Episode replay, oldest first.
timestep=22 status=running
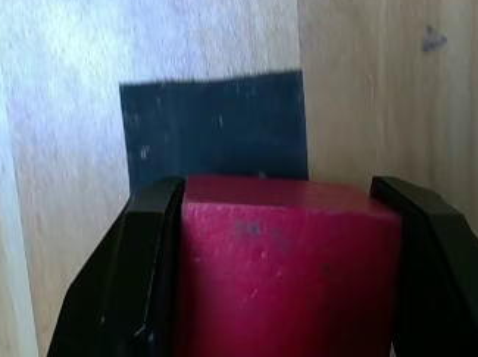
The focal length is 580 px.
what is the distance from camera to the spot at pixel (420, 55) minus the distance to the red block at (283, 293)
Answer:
0.047 m
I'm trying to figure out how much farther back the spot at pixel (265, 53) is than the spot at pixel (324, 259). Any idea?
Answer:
0.048 m
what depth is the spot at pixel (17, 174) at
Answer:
0.162 m
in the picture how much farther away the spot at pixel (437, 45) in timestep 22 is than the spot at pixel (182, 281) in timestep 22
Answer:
0.047 m
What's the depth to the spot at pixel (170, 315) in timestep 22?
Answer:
0.102 m
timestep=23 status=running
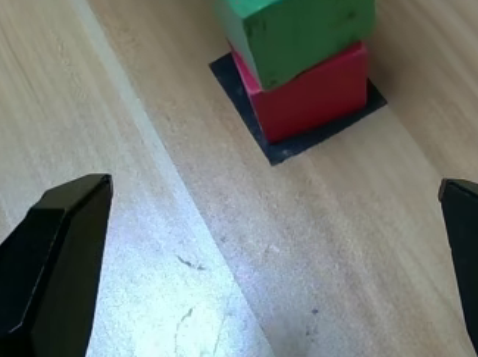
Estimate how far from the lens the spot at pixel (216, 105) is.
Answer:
0.229 m
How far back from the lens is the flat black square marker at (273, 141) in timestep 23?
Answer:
0.217 m
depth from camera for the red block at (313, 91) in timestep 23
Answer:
0.194 m
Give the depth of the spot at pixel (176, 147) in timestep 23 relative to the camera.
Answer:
0.226 m
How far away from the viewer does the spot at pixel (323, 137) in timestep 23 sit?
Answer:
0.215 m
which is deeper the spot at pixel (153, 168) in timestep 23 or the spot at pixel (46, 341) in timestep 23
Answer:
the spot at pixel (153, 168) in timestep 23
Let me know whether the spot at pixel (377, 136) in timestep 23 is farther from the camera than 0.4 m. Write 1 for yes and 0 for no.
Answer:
0
